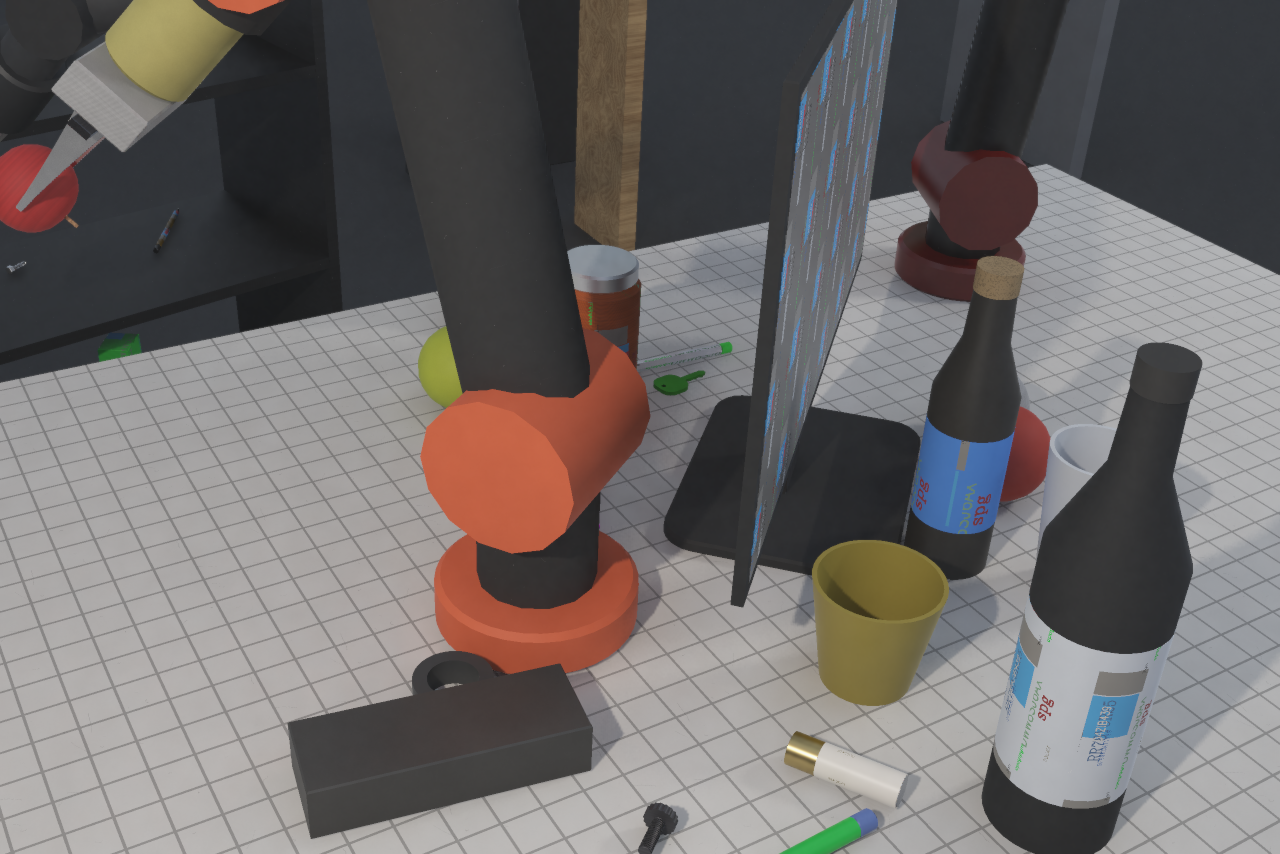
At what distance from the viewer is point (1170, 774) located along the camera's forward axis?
0.881 meters

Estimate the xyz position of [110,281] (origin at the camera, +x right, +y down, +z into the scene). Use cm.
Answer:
(-67.5, -18.6, 186.2)

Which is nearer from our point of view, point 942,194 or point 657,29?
point 942,194

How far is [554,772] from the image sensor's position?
33.42 inches

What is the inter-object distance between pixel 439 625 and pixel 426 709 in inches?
4.46

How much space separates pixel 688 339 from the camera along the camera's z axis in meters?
1.325

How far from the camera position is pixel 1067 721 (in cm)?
77.0

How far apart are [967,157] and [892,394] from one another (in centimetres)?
26.1

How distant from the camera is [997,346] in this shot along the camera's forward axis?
95.4cm

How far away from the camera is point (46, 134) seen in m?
3.729

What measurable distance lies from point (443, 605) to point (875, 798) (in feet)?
0.969

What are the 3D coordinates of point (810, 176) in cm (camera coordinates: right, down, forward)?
(9.4, -13.9, 80.9)

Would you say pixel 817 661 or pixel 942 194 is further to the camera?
pixel 942 194

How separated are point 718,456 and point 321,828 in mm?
457

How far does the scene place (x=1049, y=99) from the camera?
3761 millimetres

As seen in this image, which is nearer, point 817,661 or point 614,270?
point 817,661

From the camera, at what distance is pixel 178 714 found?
2.902 ft
